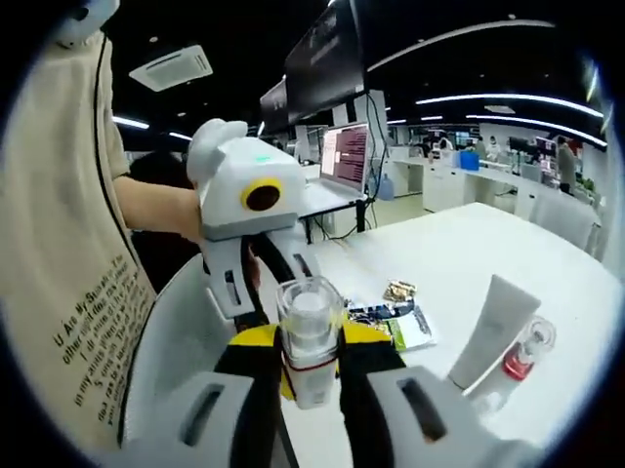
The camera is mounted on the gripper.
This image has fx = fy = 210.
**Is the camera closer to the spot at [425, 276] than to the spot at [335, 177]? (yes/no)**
yes

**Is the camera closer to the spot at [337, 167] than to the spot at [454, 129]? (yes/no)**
yes

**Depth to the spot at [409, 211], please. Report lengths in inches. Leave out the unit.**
110.6

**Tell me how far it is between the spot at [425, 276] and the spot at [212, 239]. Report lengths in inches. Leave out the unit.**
17.8

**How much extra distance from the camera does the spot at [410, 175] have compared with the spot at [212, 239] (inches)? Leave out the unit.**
128.4

